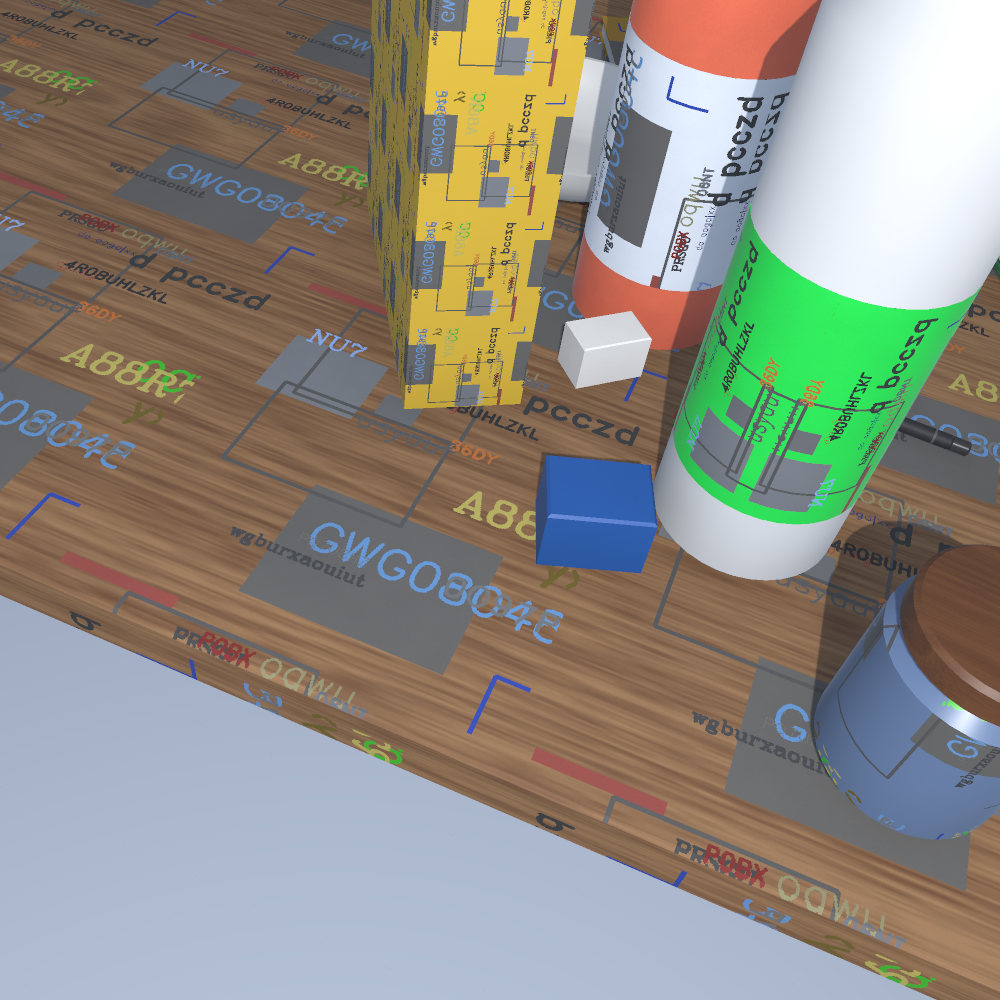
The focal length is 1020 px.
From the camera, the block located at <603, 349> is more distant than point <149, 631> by 10.5 cm.
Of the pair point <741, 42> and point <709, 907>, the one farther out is point <709, 907>.
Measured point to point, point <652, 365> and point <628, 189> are 9.6 cm apart.
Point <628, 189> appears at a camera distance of 50.3 cm.
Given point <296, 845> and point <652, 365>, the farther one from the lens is point <296, 845>.
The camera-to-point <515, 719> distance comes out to 40.1 cm.
